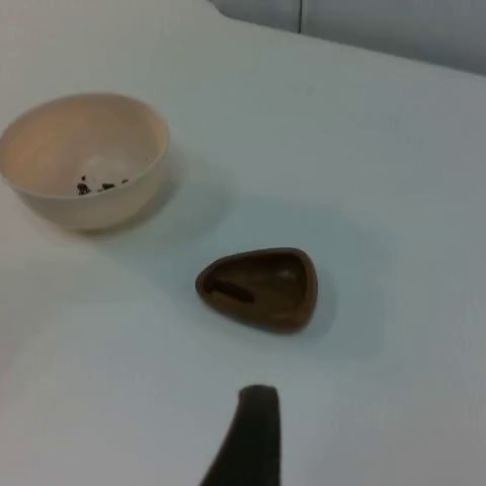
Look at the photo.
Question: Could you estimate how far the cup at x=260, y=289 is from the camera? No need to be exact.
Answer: Approx. 50 cm.

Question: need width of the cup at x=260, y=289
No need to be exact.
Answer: Approx. 6 cm.

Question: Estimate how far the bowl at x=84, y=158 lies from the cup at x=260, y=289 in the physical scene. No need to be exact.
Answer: Approx. 23 cm.

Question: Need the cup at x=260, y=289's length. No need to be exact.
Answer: Approx. 9 cm.

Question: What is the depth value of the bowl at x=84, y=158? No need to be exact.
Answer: Approx. 59 cm.

